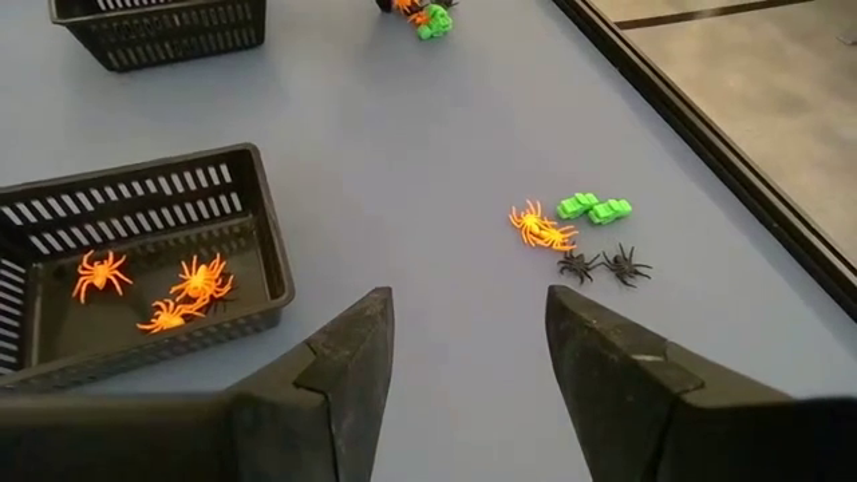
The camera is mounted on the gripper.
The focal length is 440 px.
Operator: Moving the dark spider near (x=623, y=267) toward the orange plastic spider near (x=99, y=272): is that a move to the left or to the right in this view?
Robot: Left.
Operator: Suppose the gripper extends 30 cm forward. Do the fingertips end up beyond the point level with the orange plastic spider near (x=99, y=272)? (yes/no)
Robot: Yes.
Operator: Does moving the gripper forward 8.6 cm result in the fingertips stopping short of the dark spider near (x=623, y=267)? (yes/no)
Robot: Yes.
